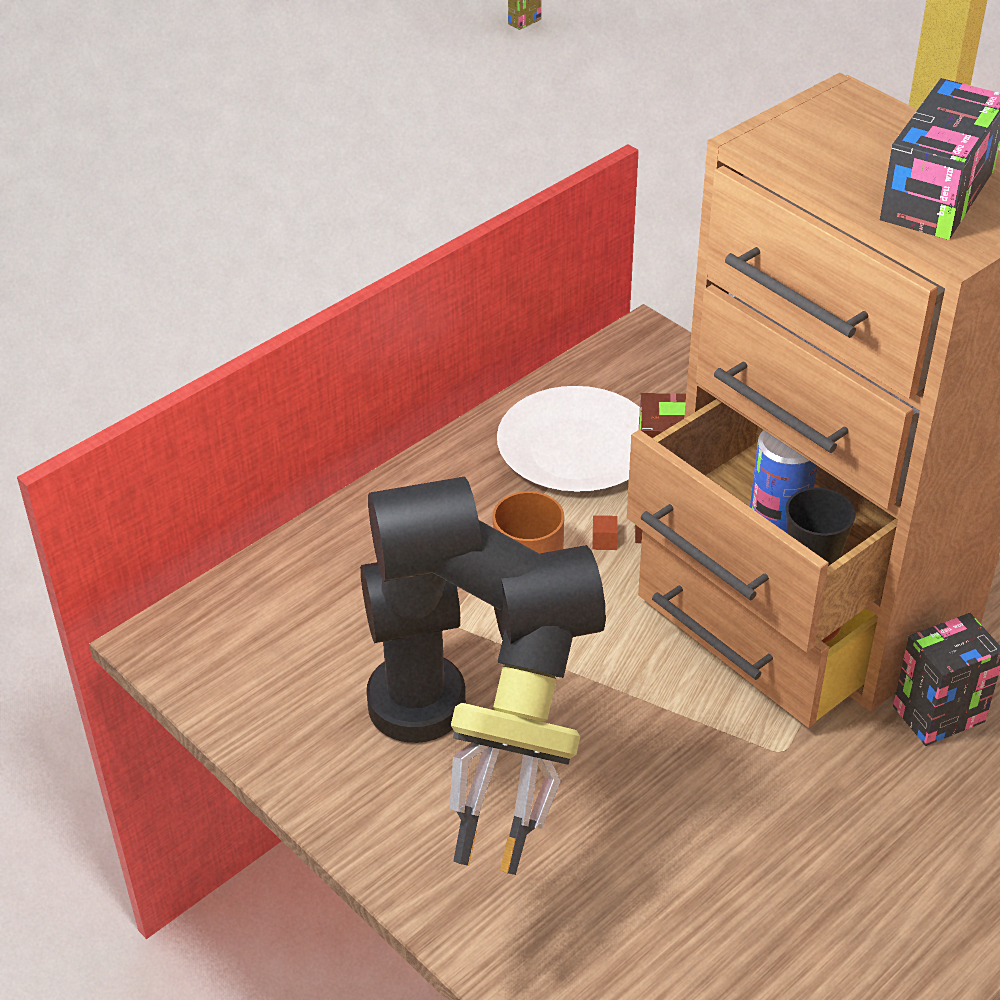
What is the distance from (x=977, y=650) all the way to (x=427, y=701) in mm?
593

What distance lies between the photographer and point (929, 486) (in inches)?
68.80

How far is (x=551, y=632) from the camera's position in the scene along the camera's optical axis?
1.622m

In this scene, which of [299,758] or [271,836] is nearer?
[299,758]

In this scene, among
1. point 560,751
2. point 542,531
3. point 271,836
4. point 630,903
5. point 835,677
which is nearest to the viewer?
point 560,751

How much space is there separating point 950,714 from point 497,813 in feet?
1.649

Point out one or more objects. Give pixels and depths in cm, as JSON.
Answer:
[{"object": "cup", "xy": [820, 521], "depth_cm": 189.7}]

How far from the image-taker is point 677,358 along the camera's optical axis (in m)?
2.426

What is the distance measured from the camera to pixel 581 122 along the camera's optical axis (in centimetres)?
409.4

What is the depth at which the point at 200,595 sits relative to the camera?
6.912ft

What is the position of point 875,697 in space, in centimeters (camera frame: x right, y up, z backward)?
(41.6, -21.9, -195.2)

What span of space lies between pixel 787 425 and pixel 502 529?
0.424 m

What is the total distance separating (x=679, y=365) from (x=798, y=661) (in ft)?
2.111

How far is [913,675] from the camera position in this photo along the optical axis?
190.8cm

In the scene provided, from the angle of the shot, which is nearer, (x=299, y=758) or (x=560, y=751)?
(x=560, y=751)

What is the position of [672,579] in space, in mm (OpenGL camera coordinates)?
(196, -90, -2002)

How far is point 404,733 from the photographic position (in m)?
1.927

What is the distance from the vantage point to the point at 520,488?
2.238 metres
